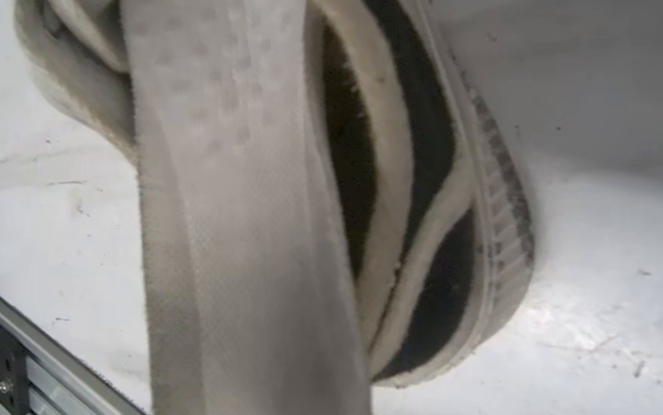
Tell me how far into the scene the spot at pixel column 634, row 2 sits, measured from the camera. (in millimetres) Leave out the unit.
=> 140
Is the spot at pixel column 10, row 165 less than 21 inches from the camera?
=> Yes.
